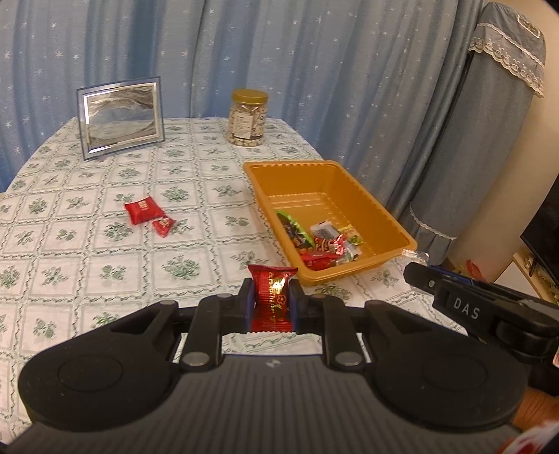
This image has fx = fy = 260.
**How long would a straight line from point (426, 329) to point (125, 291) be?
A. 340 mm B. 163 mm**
A

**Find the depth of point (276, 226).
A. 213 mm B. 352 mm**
B

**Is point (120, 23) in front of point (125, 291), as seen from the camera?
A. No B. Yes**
A

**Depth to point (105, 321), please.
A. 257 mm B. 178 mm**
A

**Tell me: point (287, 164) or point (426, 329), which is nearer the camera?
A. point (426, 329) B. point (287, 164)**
A

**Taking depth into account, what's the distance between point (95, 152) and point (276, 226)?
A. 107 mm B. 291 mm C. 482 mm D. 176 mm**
C

